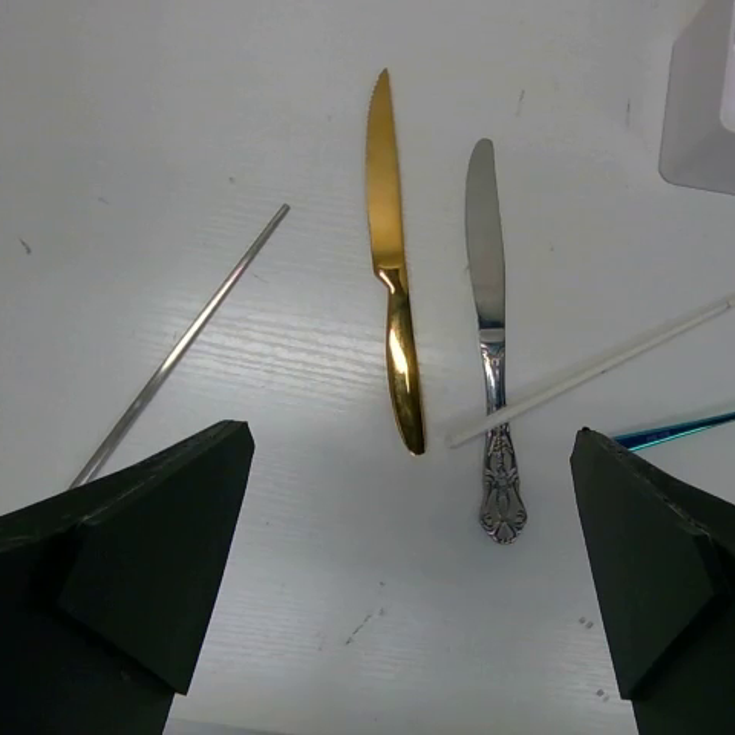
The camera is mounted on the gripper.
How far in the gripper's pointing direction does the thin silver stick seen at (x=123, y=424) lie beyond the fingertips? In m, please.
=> Approximately 0.101 m
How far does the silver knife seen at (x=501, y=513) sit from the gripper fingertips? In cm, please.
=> Approximately 20.2 cm
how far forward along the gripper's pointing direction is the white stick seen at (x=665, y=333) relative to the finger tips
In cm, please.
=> Approximately 15.8 cm
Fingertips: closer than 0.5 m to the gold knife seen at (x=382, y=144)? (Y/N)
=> Y
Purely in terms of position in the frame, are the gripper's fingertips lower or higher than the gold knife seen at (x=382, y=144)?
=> Lower
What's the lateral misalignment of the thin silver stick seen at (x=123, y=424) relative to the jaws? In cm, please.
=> 16.3 cm left
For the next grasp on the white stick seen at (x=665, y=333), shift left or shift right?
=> Right
